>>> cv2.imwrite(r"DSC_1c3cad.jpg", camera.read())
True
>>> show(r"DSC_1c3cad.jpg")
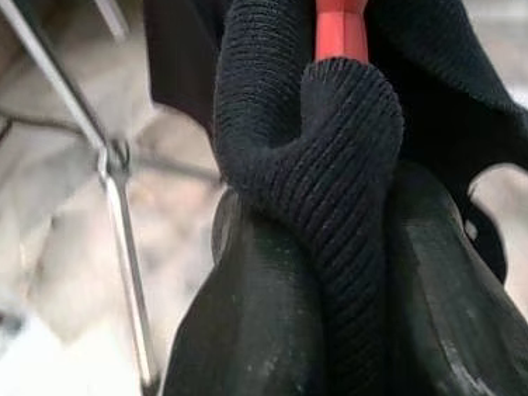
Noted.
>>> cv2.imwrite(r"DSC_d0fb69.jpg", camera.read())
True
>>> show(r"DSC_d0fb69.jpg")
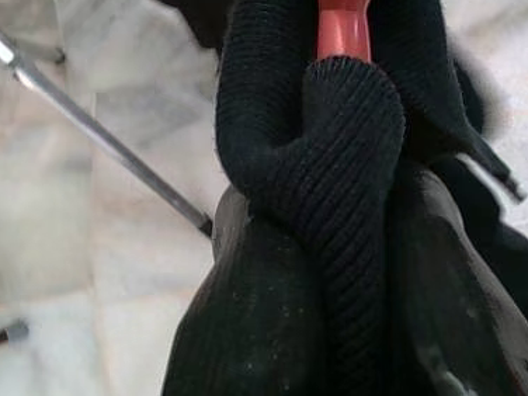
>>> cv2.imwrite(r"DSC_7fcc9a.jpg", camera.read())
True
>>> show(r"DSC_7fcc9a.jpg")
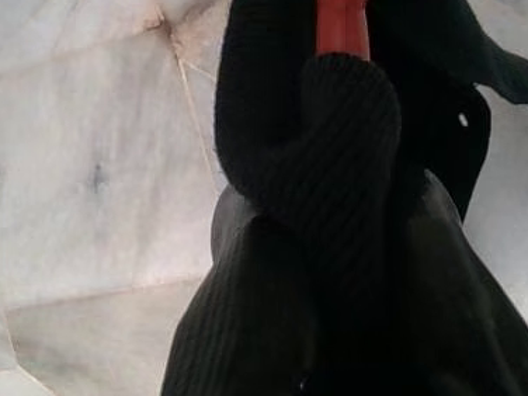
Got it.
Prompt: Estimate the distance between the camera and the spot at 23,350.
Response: 0.837 meters.

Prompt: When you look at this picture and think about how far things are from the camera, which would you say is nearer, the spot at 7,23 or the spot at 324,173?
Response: The spot at 324,173.

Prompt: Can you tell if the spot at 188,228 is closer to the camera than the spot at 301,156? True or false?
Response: False.

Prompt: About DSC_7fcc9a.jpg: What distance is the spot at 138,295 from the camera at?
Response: 0.760 meters.

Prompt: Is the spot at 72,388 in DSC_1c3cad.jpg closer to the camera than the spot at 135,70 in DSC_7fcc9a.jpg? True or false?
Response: False.

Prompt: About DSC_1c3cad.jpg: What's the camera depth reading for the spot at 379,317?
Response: 0.062 meters.

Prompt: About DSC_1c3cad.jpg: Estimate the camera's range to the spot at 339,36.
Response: 0.093 meters.

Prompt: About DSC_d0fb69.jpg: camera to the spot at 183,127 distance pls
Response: 0.924 meters.

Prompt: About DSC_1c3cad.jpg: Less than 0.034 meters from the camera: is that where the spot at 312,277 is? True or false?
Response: False.

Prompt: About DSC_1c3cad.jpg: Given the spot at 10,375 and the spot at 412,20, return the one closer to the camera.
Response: The spot at 412,20.

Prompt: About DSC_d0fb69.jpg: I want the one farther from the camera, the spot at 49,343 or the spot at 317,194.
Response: The spot at 49,343.

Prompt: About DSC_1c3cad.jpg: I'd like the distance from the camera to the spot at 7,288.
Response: 1.143 meters.

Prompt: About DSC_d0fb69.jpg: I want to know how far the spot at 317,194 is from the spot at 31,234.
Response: 0.952 meters.

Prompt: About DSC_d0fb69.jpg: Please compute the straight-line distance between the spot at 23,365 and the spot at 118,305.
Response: 0.168 meters.

